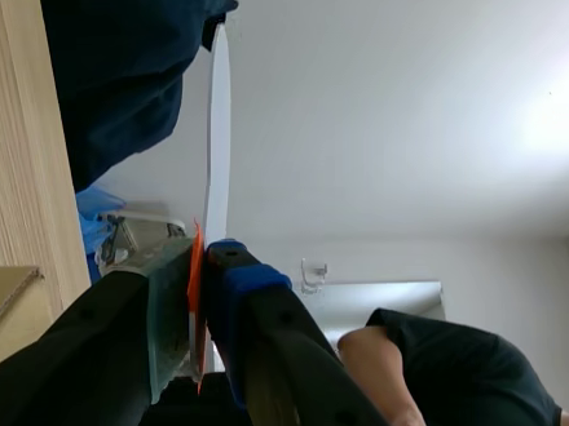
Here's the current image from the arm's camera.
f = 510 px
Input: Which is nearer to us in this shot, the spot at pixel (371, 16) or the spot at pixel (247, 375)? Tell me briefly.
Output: It looks like the spot at pixel (247, 375) is nearer.
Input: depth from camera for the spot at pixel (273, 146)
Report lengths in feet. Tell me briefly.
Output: It's roughly 5.8ft from the lens.
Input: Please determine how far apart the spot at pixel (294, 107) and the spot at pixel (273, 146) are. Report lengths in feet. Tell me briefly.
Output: Approximately 0.8ft.
